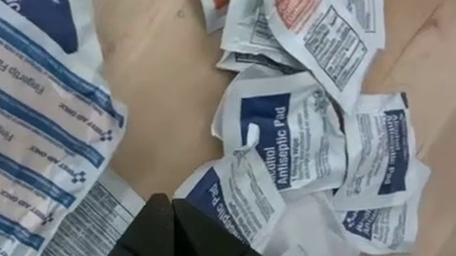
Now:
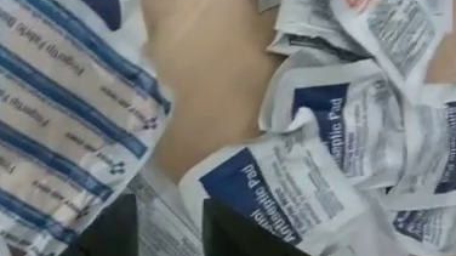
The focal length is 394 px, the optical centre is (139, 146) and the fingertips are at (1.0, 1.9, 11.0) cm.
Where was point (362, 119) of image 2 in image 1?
[304, 126]
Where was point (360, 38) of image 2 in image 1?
[298, 55]
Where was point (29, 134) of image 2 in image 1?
out of view
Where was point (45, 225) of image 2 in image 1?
[13, 231]
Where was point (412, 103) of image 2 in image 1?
[349, 112]
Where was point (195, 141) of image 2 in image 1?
[152, 151]
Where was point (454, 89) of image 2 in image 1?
[392, 98]
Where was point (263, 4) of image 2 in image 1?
[211, 27]
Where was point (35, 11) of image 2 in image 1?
out of view
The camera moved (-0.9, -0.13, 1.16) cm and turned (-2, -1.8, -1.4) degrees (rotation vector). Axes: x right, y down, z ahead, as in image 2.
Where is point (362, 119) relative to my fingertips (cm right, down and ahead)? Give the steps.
In image 1: (304, 126)
Lens distortion: small
Without the rotation = (304, 126) rotated by (2, 1.8, 1.4) degrees = (320, 116)
Shift in x = 320 - 362 = -42 px
Pixels from centre = 320 - 139 = 181 px
Depth = (focal length * move right - pixels from centre * move ahead) / shift = (394 * (-0.9) - 181 * 1.16) / (-42) = (-354.6 - 209.96) / (-42) = -564.56 / (-42) = 13.4 cm
Right of the camera = (x - centre x) * depth / focal length = (362 - 139) * 13.4 / 394 = 7.6 cm
Down from the camera = (y - centre y) * depth / focal length = (119 - 146) * 13.4 / 394 = -0.9 cm
From the fingertips = (right, down, depth) - fingertips = (7.6, -0.9, 13.4) - (1.0, 1.9, 11.0) = (6.6, -2.8, 2.4) cm
If I closed now, would that point be between the fingertips? no
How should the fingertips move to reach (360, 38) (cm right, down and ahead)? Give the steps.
In image 1: (298, 55)
Lens distortion: small
Without the rotation = (298, 55) rotated by (2, 1.8, 1.4) degrees = (316, 43)
Shift in x = 316 - 360 = -44 px
Pixels from centre = 316 - 139 = 177 px
Depth = (focal length * move right - pixels from centre * move ahead) / shift = (394 * (-0.9) - 177 * 1.16) / (-44) = (-354.6 - 205.32) / (-44) = -559.92 / (-44) = 12.7 cm
Right of the camera = (x - centre x) * depth / focal length = (360 - 139) * 12.7 / 394 = 7.1 cm
Down from the camera = (y - centre y) * depth / focal length = (38 - 146) * 12.7 / 394 = -3.5 cm
From the fingertips = (right, down, depth) - fingertips = (7.1, -3.5, 12.7) - (1.0, 1.9, 11.0) = (6.1, -5.4, 1.7) cm
If I closed now, would that point be between the fingertips? no
